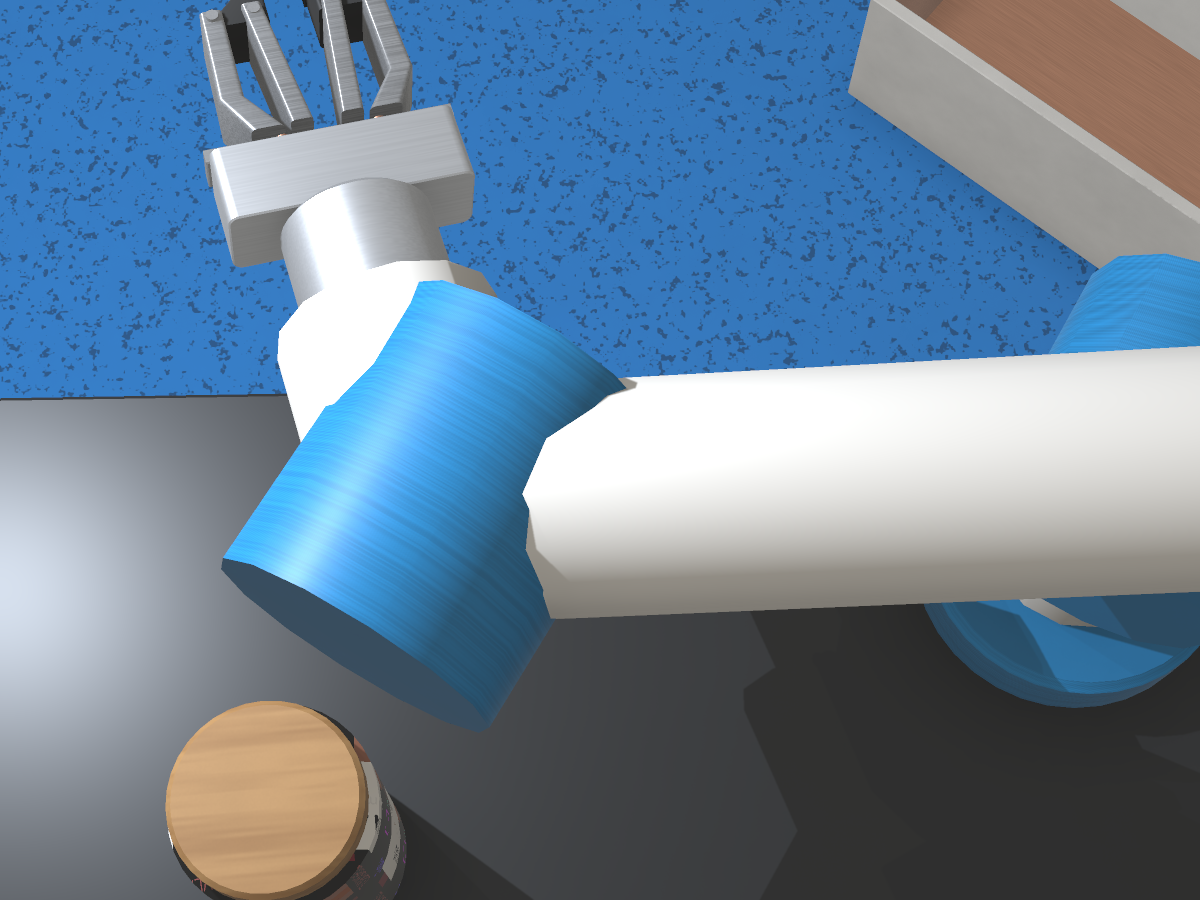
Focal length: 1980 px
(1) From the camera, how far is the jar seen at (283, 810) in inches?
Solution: 27.1
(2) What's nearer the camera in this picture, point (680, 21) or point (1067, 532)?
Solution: point (1067, 532)
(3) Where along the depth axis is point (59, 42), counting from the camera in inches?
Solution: 71.3
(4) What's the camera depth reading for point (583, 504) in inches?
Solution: 23.3
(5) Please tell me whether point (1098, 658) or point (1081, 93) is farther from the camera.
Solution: point (1081, 93)
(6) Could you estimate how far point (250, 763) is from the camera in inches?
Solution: 27.3
